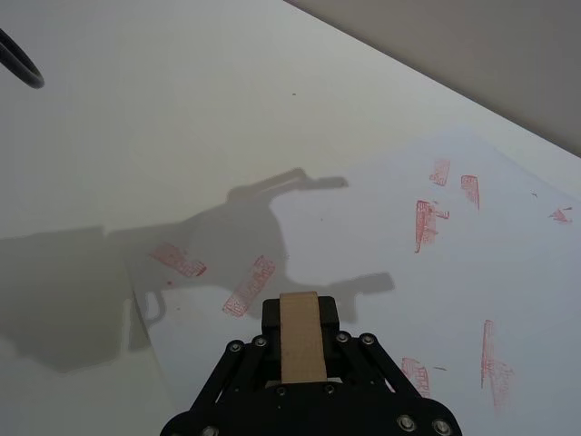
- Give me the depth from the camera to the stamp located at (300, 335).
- 0.14 m
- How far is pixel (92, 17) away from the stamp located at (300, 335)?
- 0.49 m
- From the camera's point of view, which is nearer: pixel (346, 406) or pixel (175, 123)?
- pixel (346, 406)
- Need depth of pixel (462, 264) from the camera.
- 0.21 m
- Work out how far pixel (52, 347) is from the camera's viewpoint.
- 0.18 m
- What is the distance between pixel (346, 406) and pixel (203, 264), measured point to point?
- 0.13 m
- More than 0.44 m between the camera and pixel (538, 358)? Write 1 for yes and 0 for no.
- 0
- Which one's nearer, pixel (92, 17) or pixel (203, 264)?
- pixel (203, 264)
